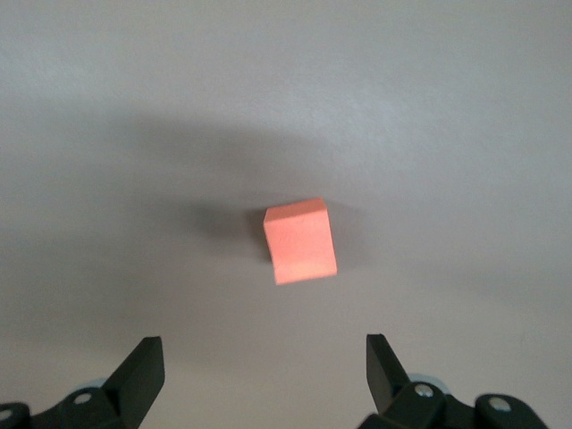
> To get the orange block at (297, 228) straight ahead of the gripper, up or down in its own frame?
up
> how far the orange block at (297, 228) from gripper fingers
16.4 cm
